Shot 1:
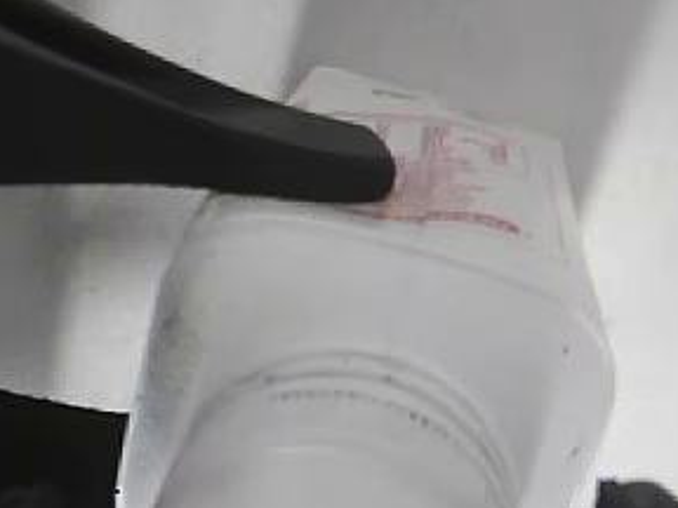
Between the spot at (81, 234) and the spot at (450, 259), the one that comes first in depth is the spot at (450, 259).
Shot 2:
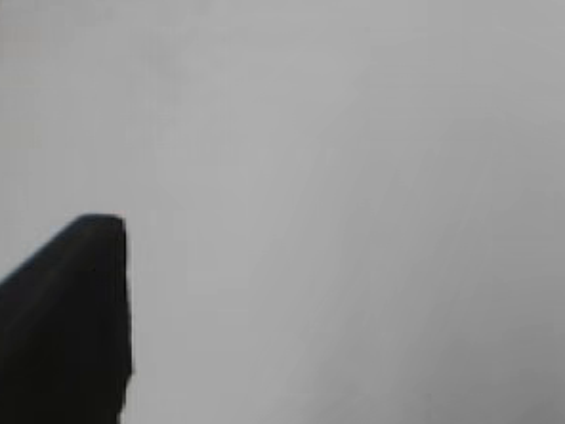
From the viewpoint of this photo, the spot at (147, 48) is 448 mm away.
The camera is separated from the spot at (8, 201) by 411 mm.
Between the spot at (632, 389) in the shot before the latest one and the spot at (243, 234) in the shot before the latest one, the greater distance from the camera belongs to the spot at (632, 389) in the shot before the latest one.
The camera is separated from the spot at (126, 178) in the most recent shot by 412 mm.
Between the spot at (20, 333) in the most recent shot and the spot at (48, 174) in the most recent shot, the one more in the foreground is the spot at (20, 333) in the most recent shot.
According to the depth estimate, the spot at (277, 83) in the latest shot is 432 mm from the camera.
